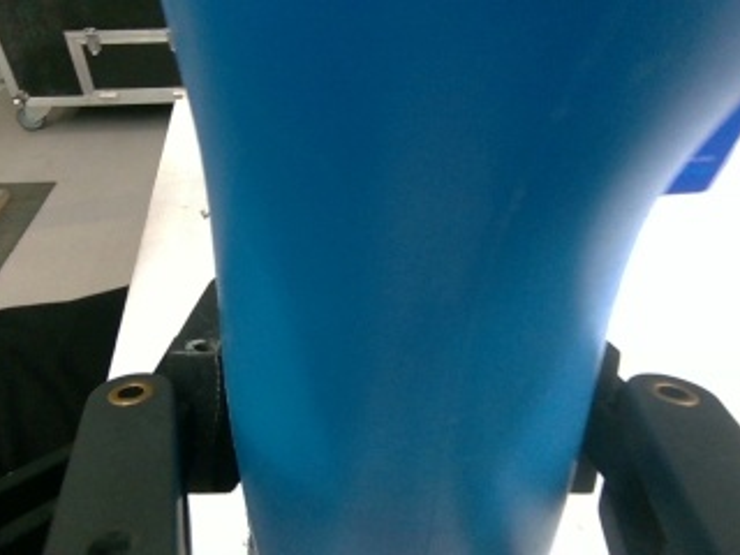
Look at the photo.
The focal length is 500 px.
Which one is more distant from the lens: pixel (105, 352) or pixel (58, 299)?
Pixel (58, 299)
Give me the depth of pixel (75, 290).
124.0 centimetres
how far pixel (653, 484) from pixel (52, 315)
41.2 centimetres
